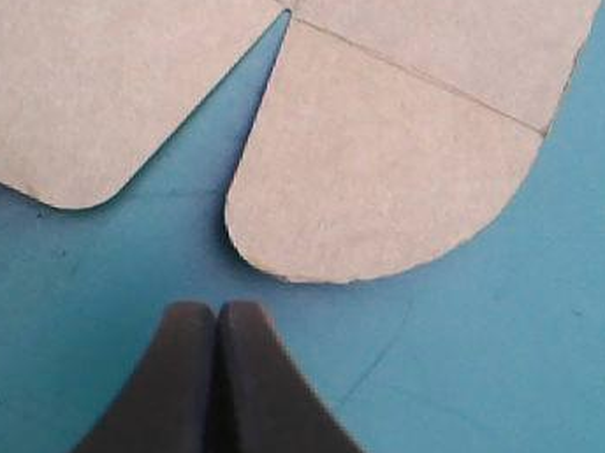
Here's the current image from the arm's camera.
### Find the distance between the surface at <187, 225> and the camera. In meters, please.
0.293 m.

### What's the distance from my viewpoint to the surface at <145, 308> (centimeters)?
29.0 cm.

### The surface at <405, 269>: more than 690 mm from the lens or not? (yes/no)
No.

